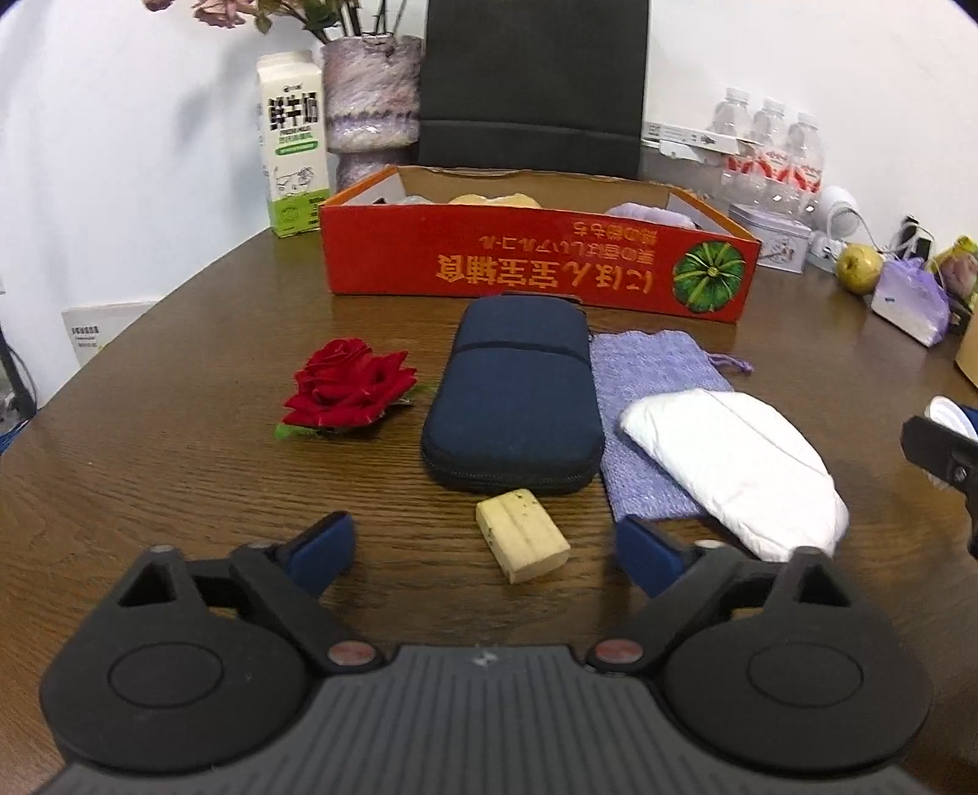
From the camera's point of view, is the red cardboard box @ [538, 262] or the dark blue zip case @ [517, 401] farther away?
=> the red cardboard box
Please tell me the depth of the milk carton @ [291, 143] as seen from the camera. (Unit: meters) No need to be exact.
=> 0.43 meters
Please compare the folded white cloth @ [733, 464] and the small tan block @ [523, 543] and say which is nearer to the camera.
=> the small tan block
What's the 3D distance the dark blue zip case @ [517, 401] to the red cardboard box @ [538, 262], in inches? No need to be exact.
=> 6 inches
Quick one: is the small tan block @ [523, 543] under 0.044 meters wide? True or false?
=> true
